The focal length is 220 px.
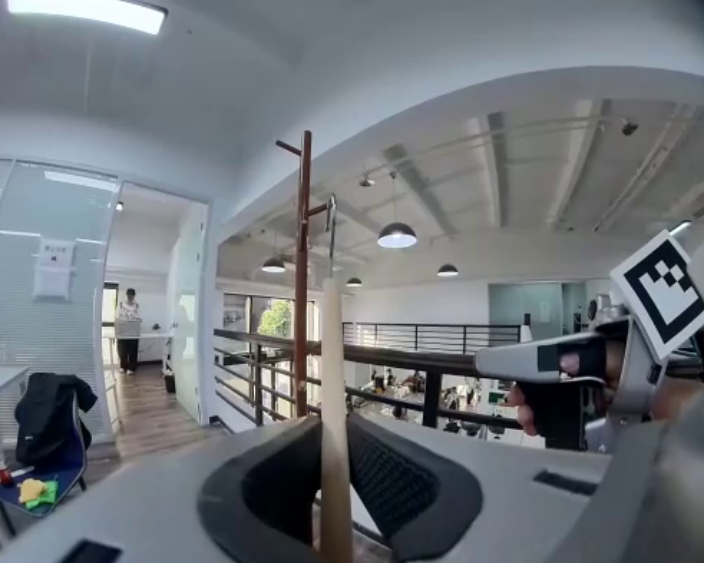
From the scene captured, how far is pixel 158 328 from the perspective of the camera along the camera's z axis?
2816mm

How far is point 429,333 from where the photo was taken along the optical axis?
5.82m

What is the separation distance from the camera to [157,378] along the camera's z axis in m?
2.61

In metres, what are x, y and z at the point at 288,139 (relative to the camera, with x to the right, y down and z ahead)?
(-0.482, -1.169, 1.582)

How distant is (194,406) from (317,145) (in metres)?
2.69

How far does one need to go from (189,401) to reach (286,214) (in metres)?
3.54

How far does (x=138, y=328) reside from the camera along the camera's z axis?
98.60 inches

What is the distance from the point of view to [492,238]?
17.161ft

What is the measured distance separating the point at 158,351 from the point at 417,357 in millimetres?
4650

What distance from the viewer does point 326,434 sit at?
86mm

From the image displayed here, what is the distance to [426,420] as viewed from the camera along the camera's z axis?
75.3cm

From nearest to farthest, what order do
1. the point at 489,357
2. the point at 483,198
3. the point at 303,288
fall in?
the point at 489,357, the point at 303,288, the point at 483,198

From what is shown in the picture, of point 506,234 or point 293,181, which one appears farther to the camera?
point 506,234

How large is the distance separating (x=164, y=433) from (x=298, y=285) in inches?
90.67

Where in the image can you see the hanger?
(334, 492)

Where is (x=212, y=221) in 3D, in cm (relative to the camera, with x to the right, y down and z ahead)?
(-140.5, -66.0, 195.0)

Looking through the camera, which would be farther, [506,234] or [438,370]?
[506,234]

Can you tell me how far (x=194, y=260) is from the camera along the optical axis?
6.436ft
